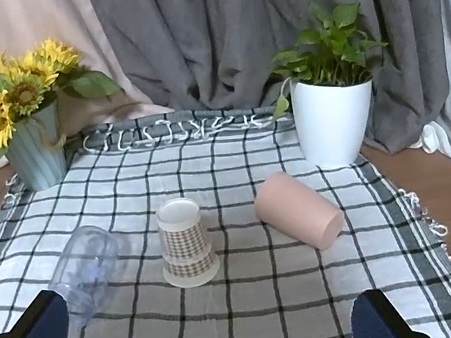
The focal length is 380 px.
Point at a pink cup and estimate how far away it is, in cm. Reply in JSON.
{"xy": [290, 206], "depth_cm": 47.1}
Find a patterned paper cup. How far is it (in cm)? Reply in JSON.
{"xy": [191, 264], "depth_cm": 43.9}
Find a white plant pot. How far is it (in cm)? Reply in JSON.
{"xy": [331, 117], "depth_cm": 56.8}
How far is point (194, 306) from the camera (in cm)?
42.7
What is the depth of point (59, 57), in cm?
61.3
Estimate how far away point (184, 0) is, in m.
0.634
